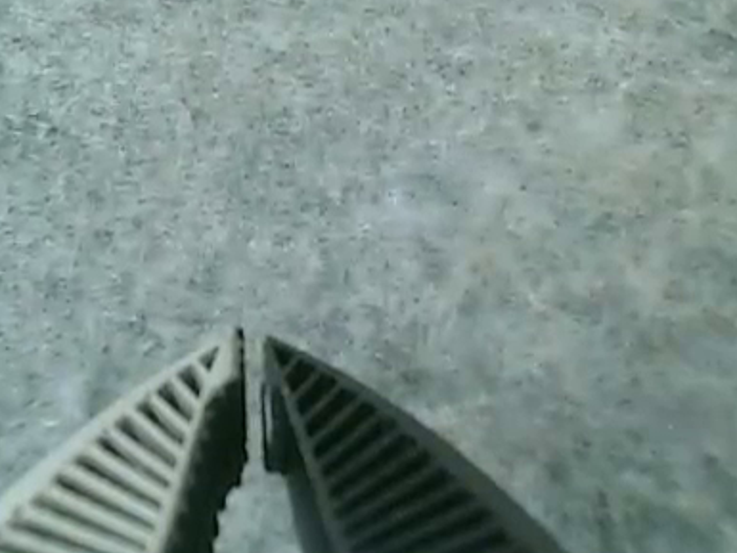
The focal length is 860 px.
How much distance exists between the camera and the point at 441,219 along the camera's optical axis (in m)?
0.191

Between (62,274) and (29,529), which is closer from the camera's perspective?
(29,529)

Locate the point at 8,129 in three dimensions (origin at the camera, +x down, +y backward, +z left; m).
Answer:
(-0.034, -0.194, 0.082)

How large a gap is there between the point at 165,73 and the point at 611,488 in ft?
0.438

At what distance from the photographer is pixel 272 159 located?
0.194 m

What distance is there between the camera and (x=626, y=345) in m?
0.183

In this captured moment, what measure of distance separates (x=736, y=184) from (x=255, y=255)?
109mm

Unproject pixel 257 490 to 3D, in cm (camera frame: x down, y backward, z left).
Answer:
(4.1, -16.8, 2.1)

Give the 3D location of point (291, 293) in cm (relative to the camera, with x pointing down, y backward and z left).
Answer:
(0.4, -18.3, 1.6)

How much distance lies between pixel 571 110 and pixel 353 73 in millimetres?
52

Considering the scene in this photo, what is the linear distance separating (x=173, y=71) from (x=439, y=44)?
0.212ft

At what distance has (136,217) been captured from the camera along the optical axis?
18.7 cm

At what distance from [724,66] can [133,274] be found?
5.80 inches

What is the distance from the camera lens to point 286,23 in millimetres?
208

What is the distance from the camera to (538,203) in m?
0.193

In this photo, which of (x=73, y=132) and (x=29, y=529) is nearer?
(x=29, y=529)

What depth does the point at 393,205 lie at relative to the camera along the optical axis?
0.191 meters

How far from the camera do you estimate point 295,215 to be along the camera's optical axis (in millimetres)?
190

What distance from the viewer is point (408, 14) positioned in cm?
21.0

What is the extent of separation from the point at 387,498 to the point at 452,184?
0.111 metres
